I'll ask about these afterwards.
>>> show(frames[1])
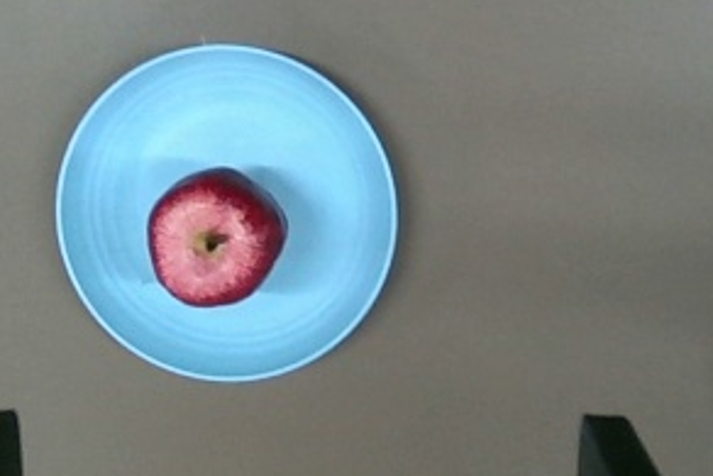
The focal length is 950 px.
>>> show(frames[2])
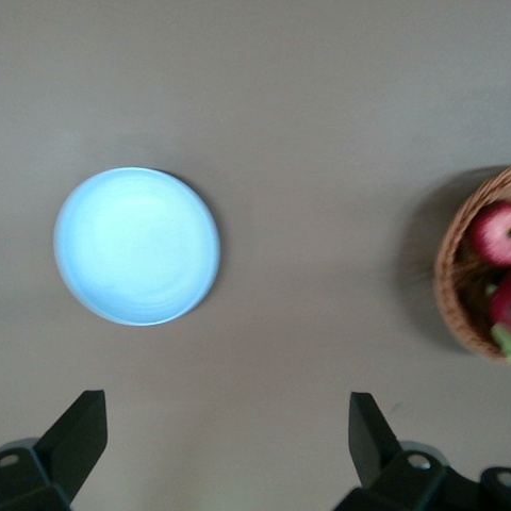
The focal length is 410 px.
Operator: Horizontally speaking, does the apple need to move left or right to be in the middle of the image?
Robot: left
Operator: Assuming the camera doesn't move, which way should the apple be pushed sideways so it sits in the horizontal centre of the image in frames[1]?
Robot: right
